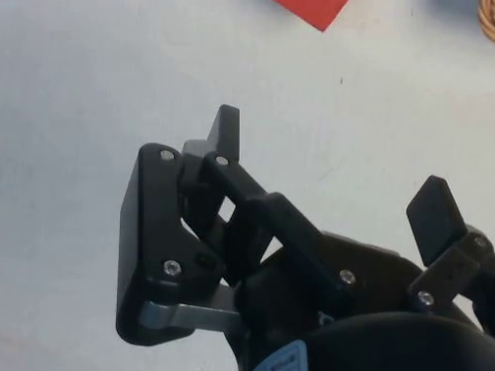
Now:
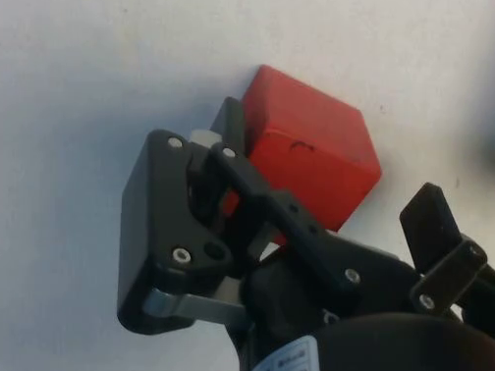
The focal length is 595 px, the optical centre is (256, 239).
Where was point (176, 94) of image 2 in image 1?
out of view
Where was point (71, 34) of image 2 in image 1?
out of view
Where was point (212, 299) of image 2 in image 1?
moved
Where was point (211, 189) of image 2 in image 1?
moved
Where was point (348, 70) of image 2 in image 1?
out of view
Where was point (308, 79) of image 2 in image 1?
out of view
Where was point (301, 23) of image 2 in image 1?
out of view
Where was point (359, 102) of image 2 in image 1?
out of view
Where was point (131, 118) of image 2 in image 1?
out of view
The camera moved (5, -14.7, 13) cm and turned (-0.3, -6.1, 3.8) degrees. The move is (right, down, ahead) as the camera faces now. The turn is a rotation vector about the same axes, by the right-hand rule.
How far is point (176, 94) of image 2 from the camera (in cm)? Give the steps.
Match in image 1: out of view, so can't triangulate
Depth ≈ 25.5 cm
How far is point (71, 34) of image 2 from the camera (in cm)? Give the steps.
Match in image 1: out of view, so can't triangulate
Depth ≈ 23.7 cm
